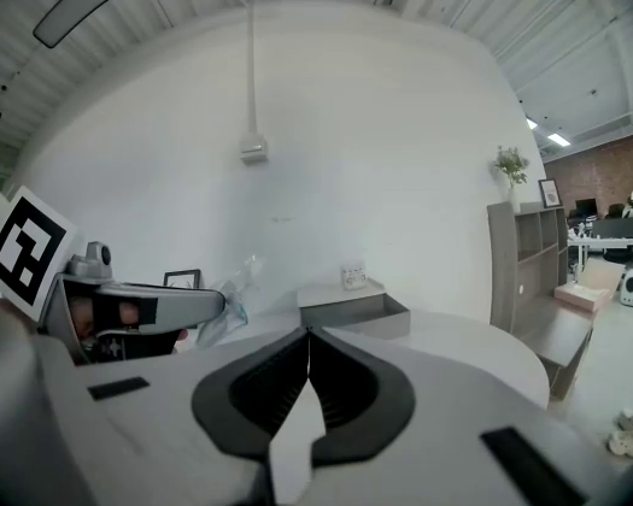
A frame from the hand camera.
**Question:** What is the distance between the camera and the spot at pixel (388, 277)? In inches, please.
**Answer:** about 25.1 in

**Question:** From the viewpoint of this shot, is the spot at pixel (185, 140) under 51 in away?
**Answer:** yes

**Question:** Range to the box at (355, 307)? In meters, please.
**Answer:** about 0.477 m

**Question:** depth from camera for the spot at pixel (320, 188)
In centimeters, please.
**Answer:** about 59.4 cm

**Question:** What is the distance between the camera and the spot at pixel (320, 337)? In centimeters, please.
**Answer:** about 9.6 cm

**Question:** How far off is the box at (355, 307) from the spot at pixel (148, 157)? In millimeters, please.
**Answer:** about 962 mm

